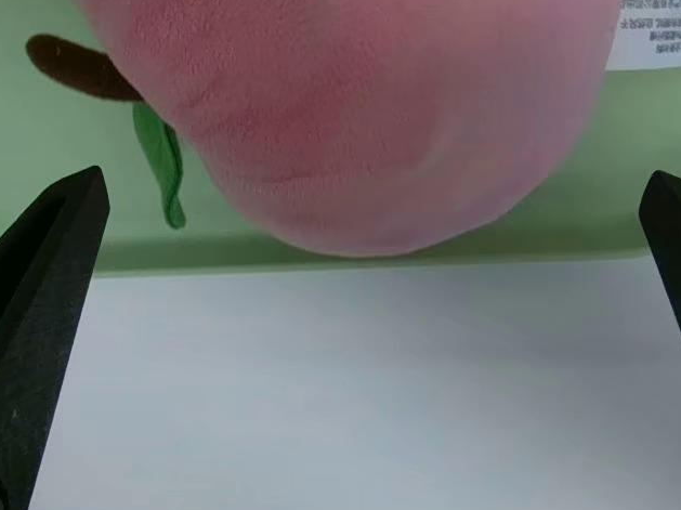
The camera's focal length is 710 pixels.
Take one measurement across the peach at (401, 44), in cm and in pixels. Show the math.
True size ≈ 9.6 cm
Endpoints: (102, 44), (611, 44)
Size in pixels = 611 − 102 = 509 px
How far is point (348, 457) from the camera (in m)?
0.27
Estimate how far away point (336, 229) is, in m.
0.14
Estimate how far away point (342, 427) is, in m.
0.26
